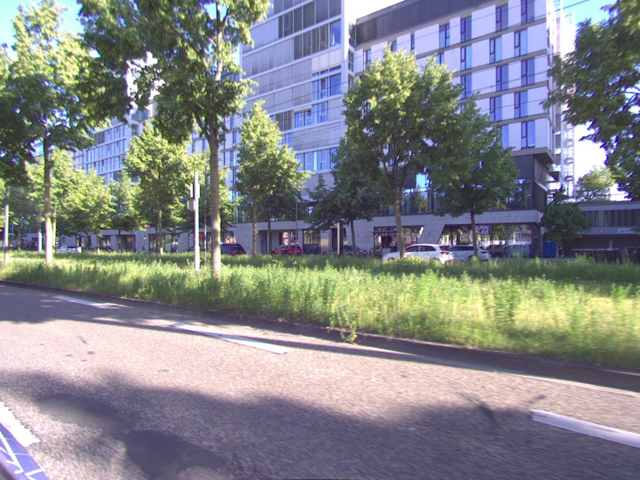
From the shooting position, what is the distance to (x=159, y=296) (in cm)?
904

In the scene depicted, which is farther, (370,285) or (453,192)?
(453,192)

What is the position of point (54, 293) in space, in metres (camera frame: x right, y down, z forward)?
(-7.85, 1.53, 11.74)

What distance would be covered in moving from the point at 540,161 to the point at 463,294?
133 ft

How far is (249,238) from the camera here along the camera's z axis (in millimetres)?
60225

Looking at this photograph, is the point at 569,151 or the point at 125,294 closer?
the point at 125,294

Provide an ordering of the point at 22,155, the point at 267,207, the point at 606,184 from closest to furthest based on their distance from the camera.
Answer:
the point at 22,155 < the point at 267,207 < the point at 606,184

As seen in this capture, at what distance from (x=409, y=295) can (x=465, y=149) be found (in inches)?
500

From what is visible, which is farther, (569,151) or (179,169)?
(569,151)

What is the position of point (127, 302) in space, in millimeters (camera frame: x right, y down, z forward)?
(-4450, 1400, 9221)

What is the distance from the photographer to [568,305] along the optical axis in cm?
557

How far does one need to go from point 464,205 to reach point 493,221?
1452 cm

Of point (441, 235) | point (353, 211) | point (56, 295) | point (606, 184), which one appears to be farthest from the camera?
point (606, 184)

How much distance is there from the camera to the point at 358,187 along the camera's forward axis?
103 ft

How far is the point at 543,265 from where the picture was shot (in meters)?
14.1

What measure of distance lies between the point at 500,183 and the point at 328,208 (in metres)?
14.0

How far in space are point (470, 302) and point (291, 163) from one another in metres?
18.6

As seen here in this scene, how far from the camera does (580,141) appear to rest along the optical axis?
14.4 m

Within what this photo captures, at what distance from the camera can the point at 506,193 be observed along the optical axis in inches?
1000

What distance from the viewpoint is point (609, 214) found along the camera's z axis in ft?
141

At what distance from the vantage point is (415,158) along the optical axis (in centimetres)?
1712

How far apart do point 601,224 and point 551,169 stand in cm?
797

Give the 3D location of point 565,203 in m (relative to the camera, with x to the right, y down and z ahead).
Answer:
(22.78, -3.28, 37.12)
